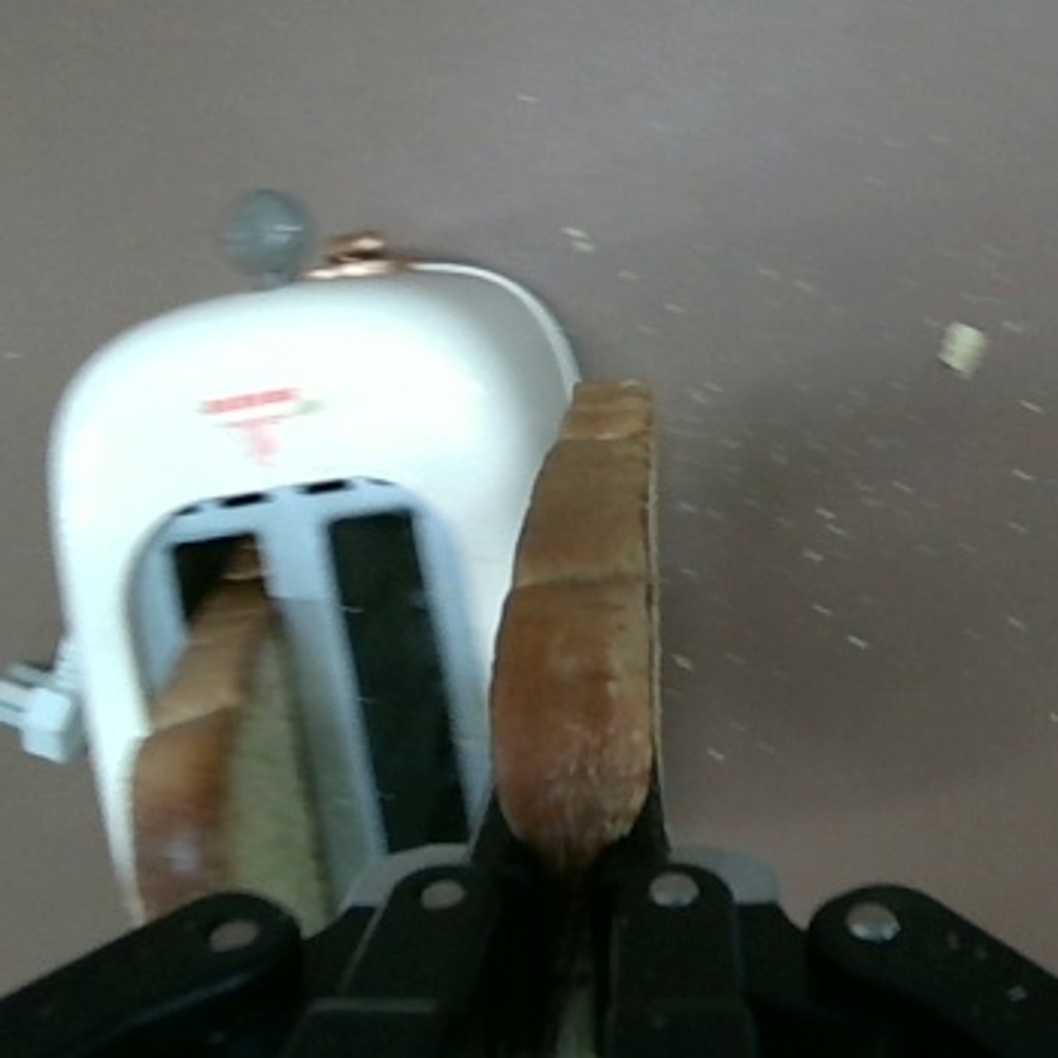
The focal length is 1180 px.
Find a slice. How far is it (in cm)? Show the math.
Position in the image: (580, 644)
Edges: (501, 627), (656, 627)
Size in the image = 656 - 501 = 155 px
Physical size ~ 1.9 cm
Depth = focal length * physical size / size in the image = 1180 * 1.9 / 155 = 14.5 cm
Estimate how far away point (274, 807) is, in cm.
28.3
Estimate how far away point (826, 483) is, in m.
0.466
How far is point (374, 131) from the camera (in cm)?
45.2
